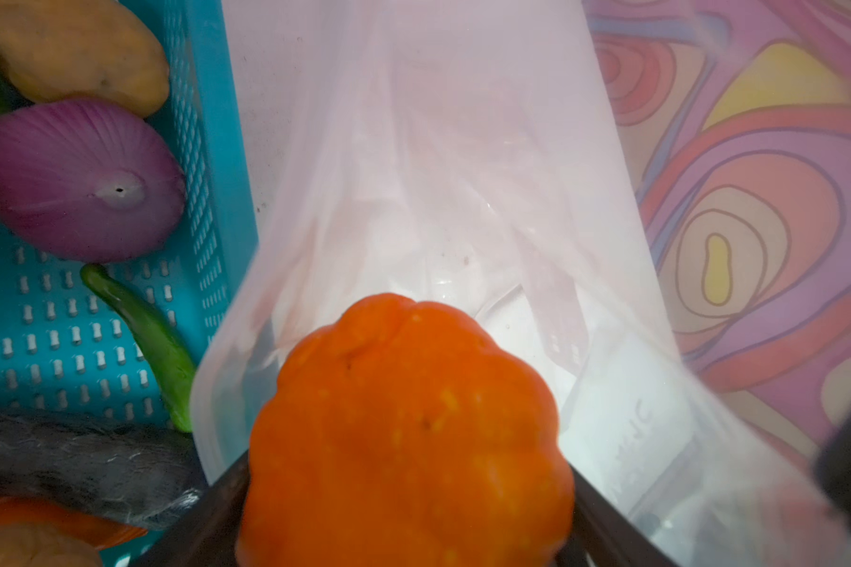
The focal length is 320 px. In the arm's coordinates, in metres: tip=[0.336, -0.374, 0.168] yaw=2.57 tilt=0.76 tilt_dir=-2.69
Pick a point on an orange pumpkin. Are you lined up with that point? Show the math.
Orange pumpkin: pixel (404, 426)
Spot straight below the gripper: (397, 461)
Offset right in the picture ~ -0.014 m (measured in the arm's xy plane; from this camera angle, the point appears right of the landing spot)
Offset up in the picture ~ 0.018 m
Picture right, in the arm's axes = (cos(yaw), sin(yaw)) = (cos(2.57), sin(2.57)) = (-0.841, 0.541)
Picture up, in the arm's axes = (-sin(yaw), cos(yaw)) = (-0.541, -0.841)
Move = offset right * picture right + offset up * picture up = -0.014 * (-0.841, 0.541) + 0.018 * (-0.541, -0.841) = (0.002, -0.023) m
Goal = tip + move = (0.336, -0.374) + (0.002, -0.023) = (0.338, -0.397) m
Distance to move = sqrt(0.002**2 + (-0.023)**2) = 0.023 m
Lined up (within 0.02 m)? 0.023 >= 0.02, so no
